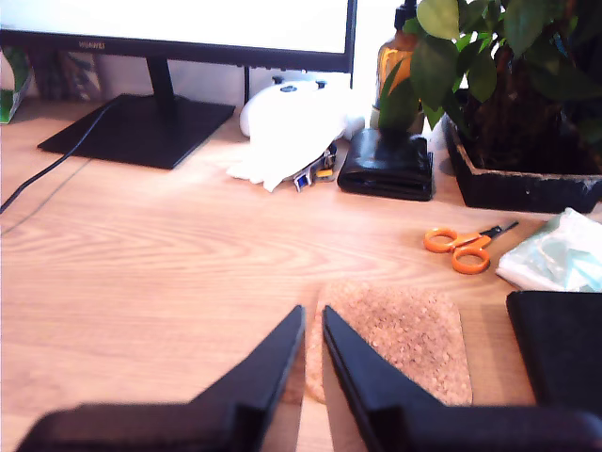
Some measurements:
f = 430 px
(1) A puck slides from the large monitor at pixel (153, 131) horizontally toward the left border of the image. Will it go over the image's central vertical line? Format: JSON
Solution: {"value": "no"}
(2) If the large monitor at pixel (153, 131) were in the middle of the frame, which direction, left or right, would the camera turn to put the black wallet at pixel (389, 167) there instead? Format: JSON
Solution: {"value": "right"}
